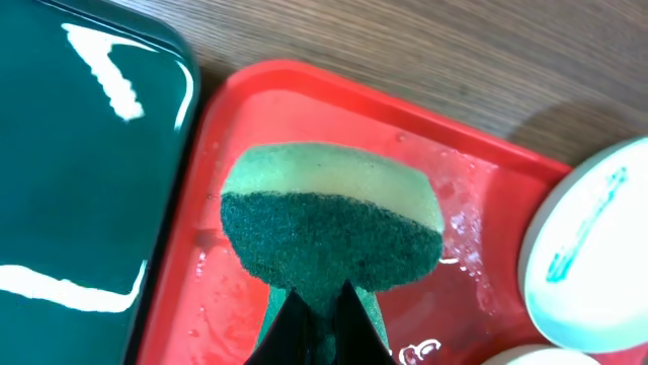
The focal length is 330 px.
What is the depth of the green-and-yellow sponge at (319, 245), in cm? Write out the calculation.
Actual size: about 5.2 cm
Edge pixels: (232, 246), (442, 244)
Size in pixels = sqrt((442 - 232)^2 + (246 - 244)^2) = 210 px
Distance = focal length * actual size / size in pixels = 330 * 5.2 / 210 = 8.2 cm
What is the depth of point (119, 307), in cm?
20.3
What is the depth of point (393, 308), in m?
0.245
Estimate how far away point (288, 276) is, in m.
0.081
